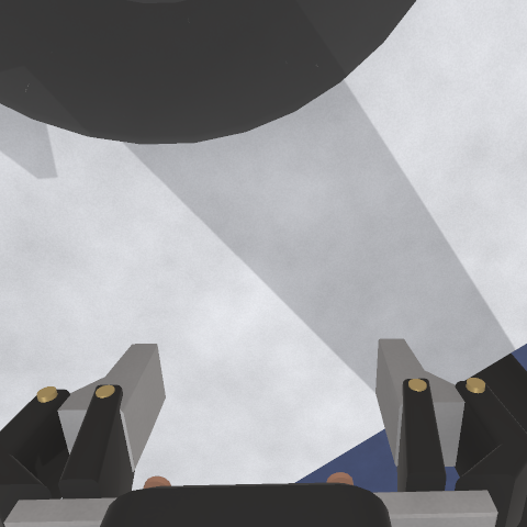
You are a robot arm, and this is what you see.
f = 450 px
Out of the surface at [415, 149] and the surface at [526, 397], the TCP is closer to the surface at [415, 149].
